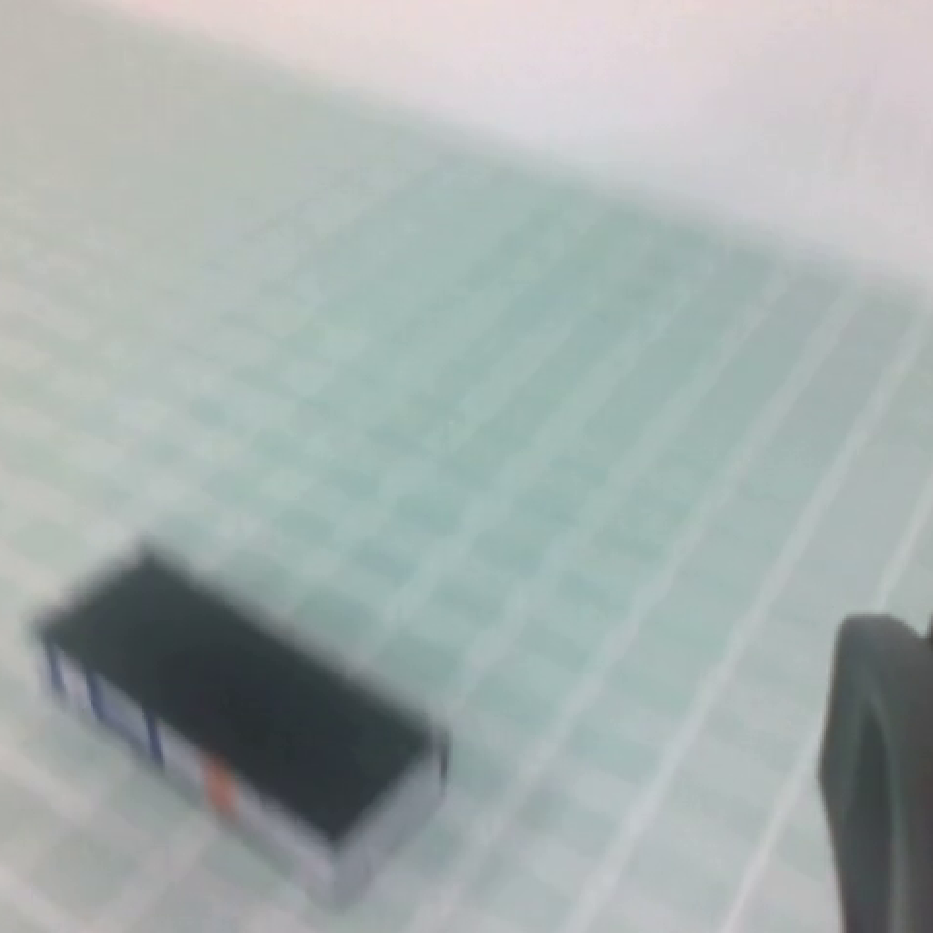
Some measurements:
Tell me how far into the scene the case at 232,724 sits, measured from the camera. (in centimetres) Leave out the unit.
48.9
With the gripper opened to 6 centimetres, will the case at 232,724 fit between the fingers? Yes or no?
No.
